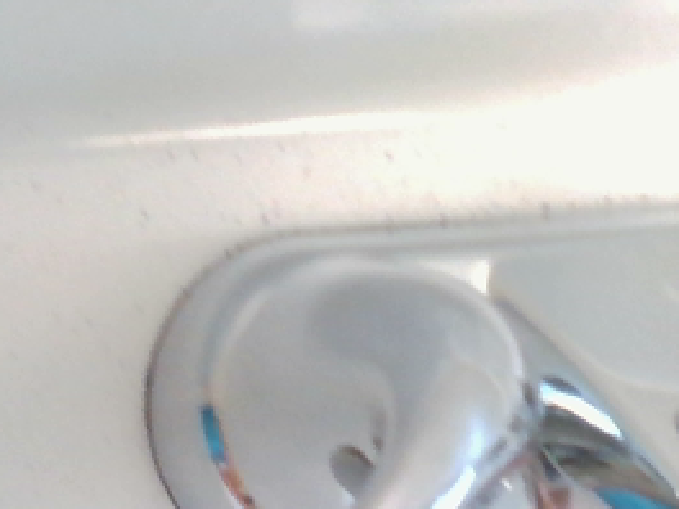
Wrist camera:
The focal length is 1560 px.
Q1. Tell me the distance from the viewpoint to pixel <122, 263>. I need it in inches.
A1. About 8.1 inches.

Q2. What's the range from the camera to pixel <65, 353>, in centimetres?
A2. About 20.4 centimetres.

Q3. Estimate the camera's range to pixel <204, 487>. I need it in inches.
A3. About 8.0 inches.

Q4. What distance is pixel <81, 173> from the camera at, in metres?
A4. About 0.206 metres.

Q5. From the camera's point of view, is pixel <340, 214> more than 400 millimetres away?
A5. No.

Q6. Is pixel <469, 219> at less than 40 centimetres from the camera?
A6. Yes.

